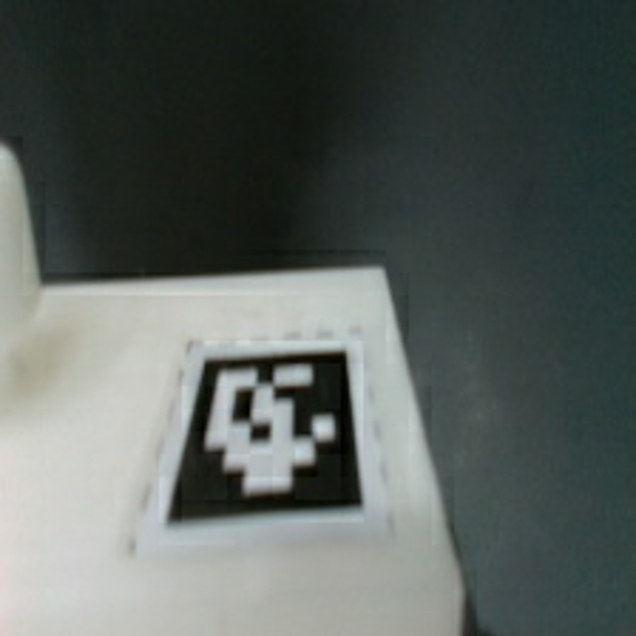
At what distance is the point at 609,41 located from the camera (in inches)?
4.63

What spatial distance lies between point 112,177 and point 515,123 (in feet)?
0.361

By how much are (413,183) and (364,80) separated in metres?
0.021

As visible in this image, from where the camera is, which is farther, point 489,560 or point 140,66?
point 489,560

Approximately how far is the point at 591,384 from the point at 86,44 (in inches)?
6.12

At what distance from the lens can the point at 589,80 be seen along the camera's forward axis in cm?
12.0

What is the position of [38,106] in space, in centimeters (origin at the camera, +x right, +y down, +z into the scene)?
(-7.5, -3.1, 11.8)

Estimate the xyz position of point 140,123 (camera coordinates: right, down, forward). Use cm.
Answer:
(-4.9, -2.8, 12.0)

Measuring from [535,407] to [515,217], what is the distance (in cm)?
3.7

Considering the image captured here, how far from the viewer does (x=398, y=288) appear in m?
0.132

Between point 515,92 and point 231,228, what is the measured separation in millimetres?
80

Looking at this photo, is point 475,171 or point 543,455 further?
point 543,455

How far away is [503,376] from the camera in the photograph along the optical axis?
0.139m

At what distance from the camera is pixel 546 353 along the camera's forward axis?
0.138 m

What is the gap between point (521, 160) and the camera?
12.4 cm

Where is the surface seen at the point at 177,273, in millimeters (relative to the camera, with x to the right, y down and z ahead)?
(-42, -6, 130)

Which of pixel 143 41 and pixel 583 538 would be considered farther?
pixel 583 538

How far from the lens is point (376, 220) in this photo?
0.418 ft

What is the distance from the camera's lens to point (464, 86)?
12.0cm

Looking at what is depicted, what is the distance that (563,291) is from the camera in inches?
5.25

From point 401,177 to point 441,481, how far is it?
6.0cm
